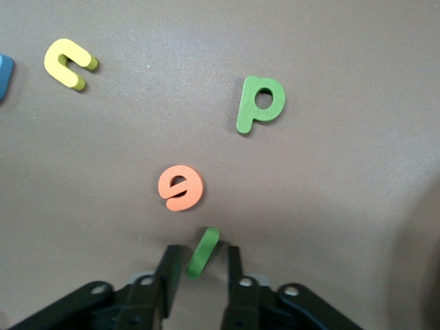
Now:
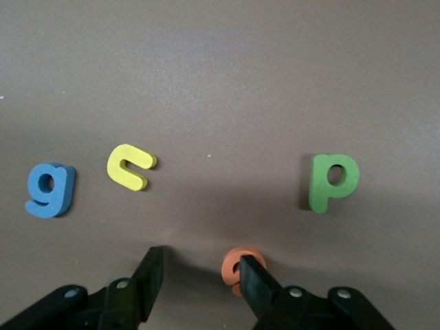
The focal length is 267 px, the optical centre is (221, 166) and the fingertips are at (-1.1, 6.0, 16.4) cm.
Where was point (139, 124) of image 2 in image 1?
[84, 25]
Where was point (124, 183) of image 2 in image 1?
[60, 79]
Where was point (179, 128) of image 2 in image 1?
[123, 36]
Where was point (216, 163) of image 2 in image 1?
[154, 75]
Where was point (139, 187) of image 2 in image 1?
[74, 84]
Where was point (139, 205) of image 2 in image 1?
[75, 106]
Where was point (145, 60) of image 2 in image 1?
out of view
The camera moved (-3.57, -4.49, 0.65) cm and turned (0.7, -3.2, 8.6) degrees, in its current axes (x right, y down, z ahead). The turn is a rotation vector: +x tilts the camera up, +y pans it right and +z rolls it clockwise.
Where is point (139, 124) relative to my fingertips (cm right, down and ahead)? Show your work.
Same point in image 1: (84, 25)
Lens distortion: small
Without the rotation = (84, 25) rotated by (-0.7, 3.2, -8.6) degrees = (85, 53)
Disparity in y = 53 - 124 = -71 px
Pixels from centre = 53 - 166 = -113 px
Depth = (focal length × move down - pixels from centre × move ahead) / disparity = (267 × (-4.49) - (-113) × 0.65) / (-71) = (-1198.83 - (-73.45)) / (-71) = -1125.38 / (-71) = 15.9 cm
Right of the camera = (x - centre x) × depth / focal length = (139 - 221) × 15.9 / 267 = -4.9 cm
Down from the camera = (y - centre y) × depth / focal length = (124 - 166) × 15.9 / 267 = -2.5 cm
Offset = (right, down, depth) - fingertips = (-4.9, -2.5, 15.9) - (-1.1, 6.0, 16.4) = (-3.8, -8.5, -0.5) cm
Between the fingers? no
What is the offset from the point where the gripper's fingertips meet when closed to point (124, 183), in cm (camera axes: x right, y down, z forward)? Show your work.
Same point in image 1: (60, 79)
Lens distortion: small
Without the rotation = (60, 79) rotated by (-0.7, 3.2, -8.6) degrees = (70, 108)
Disparity in y = 108 - 183 = -75 px
Pixels from centre = 108 - 166 = -58 px
Depth = (focal length × move down - pixels from centre × move ahead) / disparity = (267 × (-4.49) - (-58) × 0.65) / (-75) = (-1198.83 - (-37.7)) / (-75) = -1161.13 / (-75) = 15.5 cm
Right of the camera = (x - centre x) × depth / focal length = (124 - 221) × 15.5 / 267 = -5.6 cm
Down from the camera = (y - centre y) × depth / focal length = (183 - 166) × 15.5 / 267 = 1.0 cm
Offset = (right, down, depth) - fingertips = (-5.6, 1.0, 15.5) - (-1.1, 6.0, 16.4) = (-4.5, -5.0, -0.9) cm
Between the fingers? no
